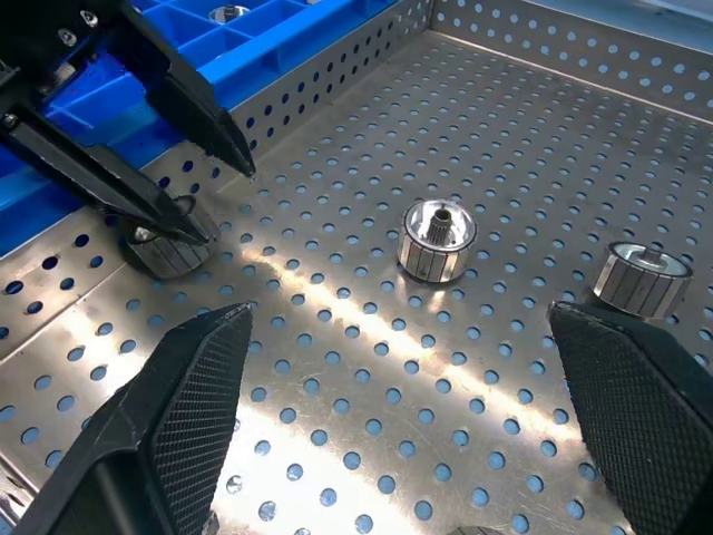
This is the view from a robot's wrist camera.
The spot at (531, 492) has a depth from the camera of 17.0 cm.
Between the spot at (338, 420) and the spot at (187, 271), the one closer to the camera is the spot at (338, 420).
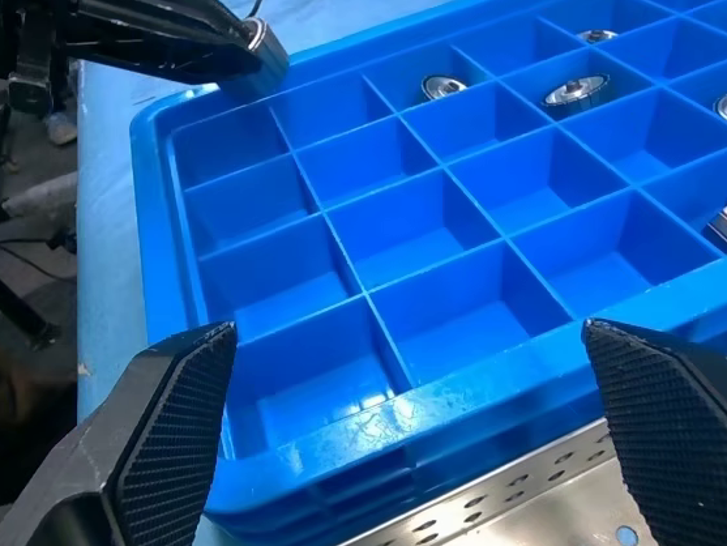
The spot at (465, 308) has a depth from the camera of 21.4 cm.
Between the spot at (334, 154) and the spot at (432, 443), the one closer to the camera is the spot at (432, 443).
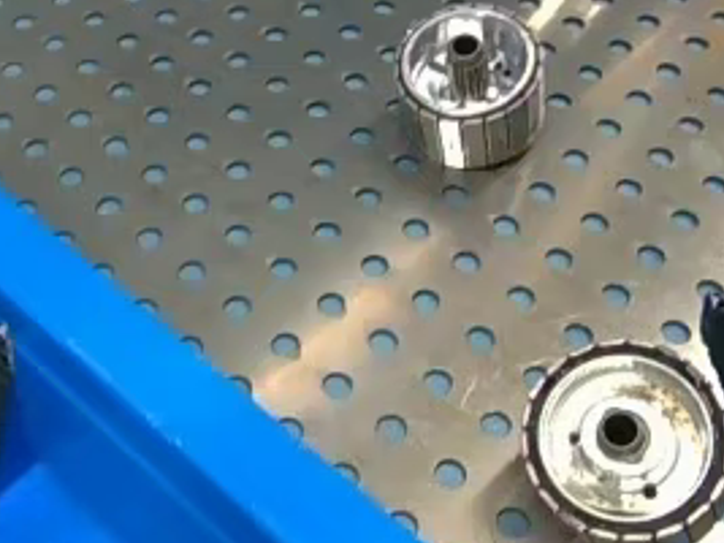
The spot at (210, 47) has a depth from the camera of 30.9 cm.
Between the spot at (242, 180) and the spot at (98, 441), the one closer to the camera is the spot at (98, 441).
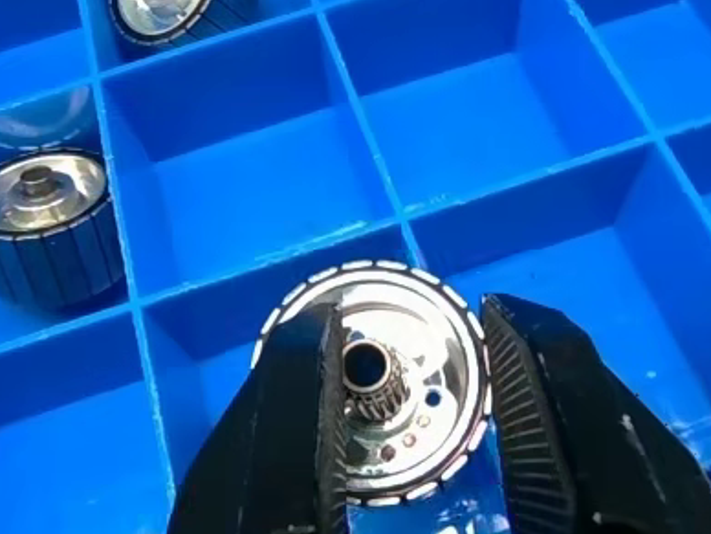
The spot at (477, 0) has a depth from the camera of 17.0 cm.
Between the spot at (6, 32) and the spot at (90, 514), the one closer to the camera is the spot at (90, 514).
